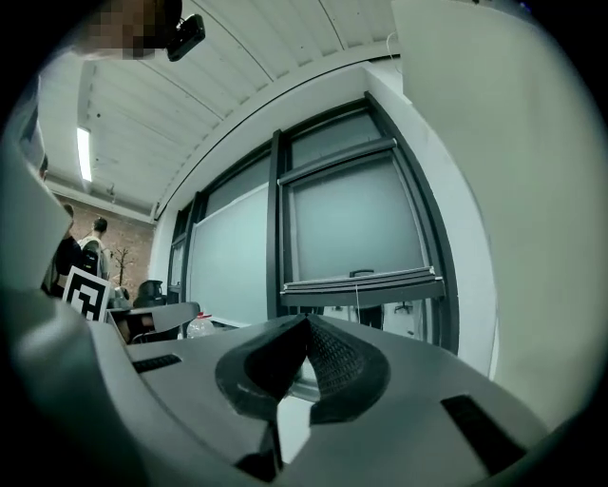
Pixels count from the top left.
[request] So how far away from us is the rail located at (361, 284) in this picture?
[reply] 65.6 cm.
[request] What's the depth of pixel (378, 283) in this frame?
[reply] 61.8 cm.
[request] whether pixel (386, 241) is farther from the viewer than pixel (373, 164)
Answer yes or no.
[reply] No.
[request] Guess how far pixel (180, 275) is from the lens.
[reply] 157.4 cm.
